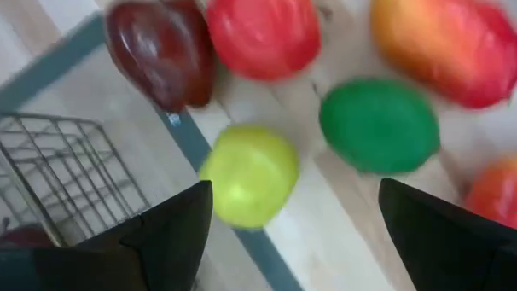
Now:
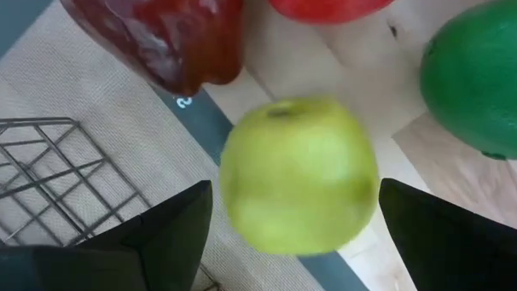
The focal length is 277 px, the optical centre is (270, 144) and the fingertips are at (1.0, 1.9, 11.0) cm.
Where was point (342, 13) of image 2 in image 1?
[267, 77]
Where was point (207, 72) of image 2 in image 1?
[187, 99]
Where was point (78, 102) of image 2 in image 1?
[101, 113]
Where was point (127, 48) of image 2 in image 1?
[142, 82]
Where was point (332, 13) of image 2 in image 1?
[265, 76]
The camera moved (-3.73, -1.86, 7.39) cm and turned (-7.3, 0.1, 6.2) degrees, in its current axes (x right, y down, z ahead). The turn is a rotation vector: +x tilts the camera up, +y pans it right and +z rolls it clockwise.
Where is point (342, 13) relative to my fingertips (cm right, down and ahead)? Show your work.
Match in image 1: (267, 77)
Lens distortion: small
Without the rotation = (267, 77) rotated by (7.3, -0.1, -6.2) degrees = (257, 39)
Disparity in x = 257 - 342 = -85 px
Pixels from centre = 257 - 270 = -13 px
Depth = (focal length * move right - pixels from centre * move ahead) / disparity = (277 * (-3.73) - (-13) * 7.39) / (-85) = (-1033.21 - (-96.07)) / (-85) = -937.14 / (-85) = 11.0 cm
Right of the camera = (x - centre x) * depth / focal length = (342 - 270) * 11.0 / 277 = 2.9 cm
Down from the camera = (y - centre y) * depth / focal length = (13 - 144) * 11.0 / 277 = -5.2 cm
Offset = (right, down, depth) - fingertips = (2.9, -5.2, 11.0) - (1.0, 1.9, 11.0) = (1.9, -7.1, 0.0) cm
Between the fingers? no
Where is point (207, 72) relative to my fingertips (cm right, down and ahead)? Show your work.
Match in image 1: (187, 99)
Lens distortion: small
Without the rotation = (187, 99) rotated by (7.3, -0.1, -6.2) degrees = (178, 72)
Disparity in x = 178 - 207 = -29 px
Pixels from centre = 178 - 270 = -92 px
Depth = (focal length * move right - pixels from centre * move ahead) / disparity = (277 * (-3.73) - (-92) * 7.39) / (-29) = (-1033.21 - (-679.88)) / (-29) = -353.33 / (-29) = 12.2 cm
Right of the camera = (x - centre x) * depth / focal length = (207 - 270) * 12.2 / 277 = -2.8 cm
Down from the camera = (y - centre y) * depth / focal length = (72 - 144) * 12.2 / 277 = -3.2 cm
Offset = (right, down, depth) - fingertips = (-2.8, -3.2, 12.2) - (1.0, 1.9, 11.0) = (-3.8, -5.1, 1.2) cm
Between the fingers? no
